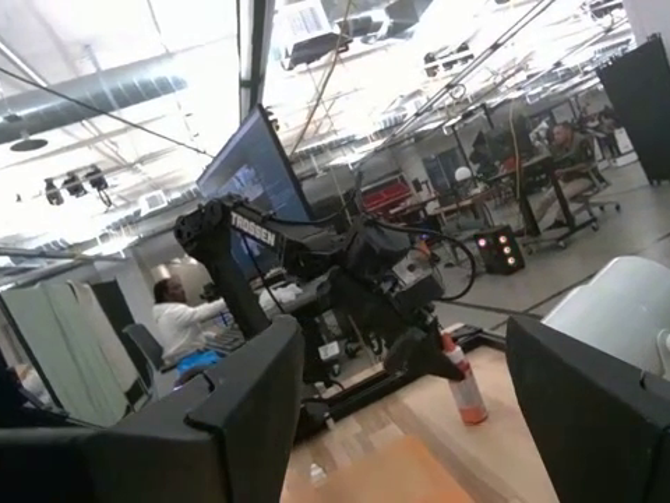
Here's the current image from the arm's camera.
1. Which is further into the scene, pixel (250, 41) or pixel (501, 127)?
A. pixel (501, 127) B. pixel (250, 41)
A
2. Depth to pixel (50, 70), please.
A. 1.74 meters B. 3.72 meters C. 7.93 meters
B
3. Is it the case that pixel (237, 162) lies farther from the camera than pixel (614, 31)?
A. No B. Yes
A
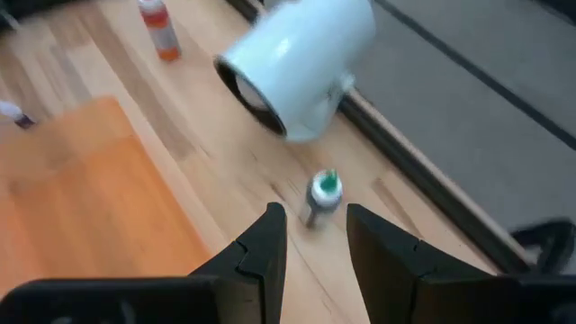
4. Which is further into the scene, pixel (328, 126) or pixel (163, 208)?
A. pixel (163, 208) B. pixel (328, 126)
B
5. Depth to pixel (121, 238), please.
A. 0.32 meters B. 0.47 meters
A
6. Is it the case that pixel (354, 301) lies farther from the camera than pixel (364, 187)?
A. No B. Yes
A
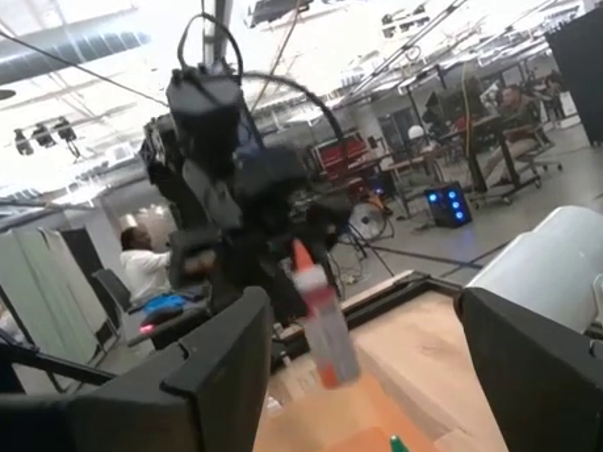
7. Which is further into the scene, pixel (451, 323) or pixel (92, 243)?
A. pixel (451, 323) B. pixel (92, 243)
B
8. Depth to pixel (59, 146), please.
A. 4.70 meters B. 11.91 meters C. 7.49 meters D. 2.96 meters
A
